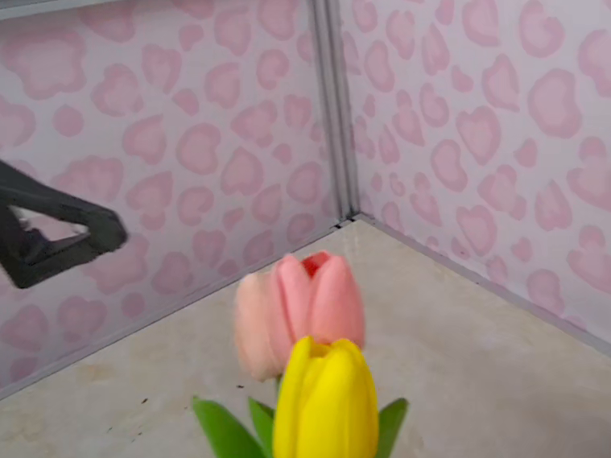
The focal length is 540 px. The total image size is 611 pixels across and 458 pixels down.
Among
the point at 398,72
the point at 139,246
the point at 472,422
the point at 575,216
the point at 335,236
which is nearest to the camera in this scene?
the point at 472,422

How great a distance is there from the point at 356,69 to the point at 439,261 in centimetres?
30.5

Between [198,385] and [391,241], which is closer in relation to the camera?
[198,385]

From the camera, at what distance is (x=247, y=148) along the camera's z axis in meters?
0.85

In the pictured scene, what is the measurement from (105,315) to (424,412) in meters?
0.49

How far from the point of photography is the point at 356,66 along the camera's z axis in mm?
828

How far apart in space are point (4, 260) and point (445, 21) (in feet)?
1.80

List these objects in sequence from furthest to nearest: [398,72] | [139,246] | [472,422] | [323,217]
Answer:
1. [323,217]
2. [139,246]
3. [398,72]
4. [472,422]

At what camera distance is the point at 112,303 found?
0.83 m

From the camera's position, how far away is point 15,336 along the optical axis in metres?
0.77

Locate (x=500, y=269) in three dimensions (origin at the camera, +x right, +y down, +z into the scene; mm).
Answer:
(269, 51, 711)

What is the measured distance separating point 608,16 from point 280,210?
0.58 m

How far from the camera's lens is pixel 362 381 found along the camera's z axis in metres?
0.18

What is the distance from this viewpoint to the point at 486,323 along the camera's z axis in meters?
0.64

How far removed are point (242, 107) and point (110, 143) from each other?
18.9 centimetres

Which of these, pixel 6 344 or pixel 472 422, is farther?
pixel 6 344

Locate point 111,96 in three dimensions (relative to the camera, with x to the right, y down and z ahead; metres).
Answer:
(-0.242, -0.162, 0.735)

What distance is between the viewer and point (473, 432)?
0.52 metres

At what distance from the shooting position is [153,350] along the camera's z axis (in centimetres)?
71.9

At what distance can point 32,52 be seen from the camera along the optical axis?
677mm

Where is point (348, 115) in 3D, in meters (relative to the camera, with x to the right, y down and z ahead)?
(0.077, -0.177, 0.891)

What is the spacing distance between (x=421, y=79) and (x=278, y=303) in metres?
0.57

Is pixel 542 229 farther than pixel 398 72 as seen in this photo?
No
